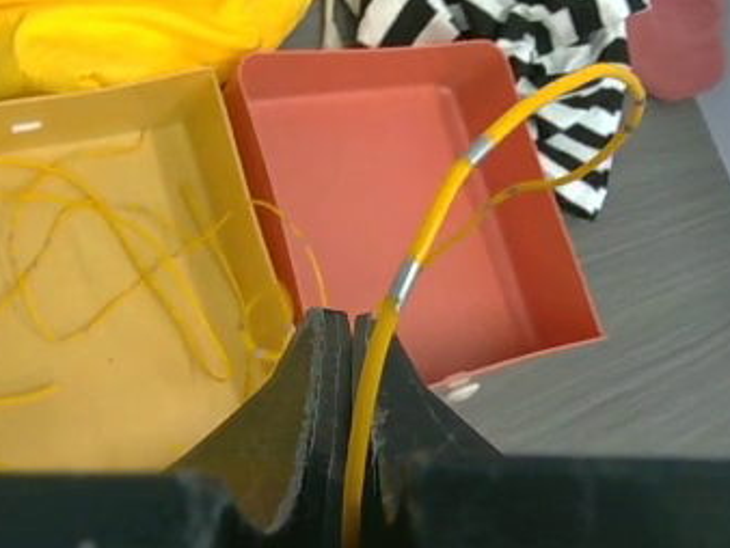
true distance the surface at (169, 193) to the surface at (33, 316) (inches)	3.9
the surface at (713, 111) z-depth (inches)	27.7
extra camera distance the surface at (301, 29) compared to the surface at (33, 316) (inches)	4.6
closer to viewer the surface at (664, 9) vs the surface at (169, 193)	surface at (169, 193)
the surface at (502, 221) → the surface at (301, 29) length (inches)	7.1
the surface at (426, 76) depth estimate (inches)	21.4
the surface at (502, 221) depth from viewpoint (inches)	21.8
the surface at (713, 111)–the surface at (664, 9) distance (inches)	4.3
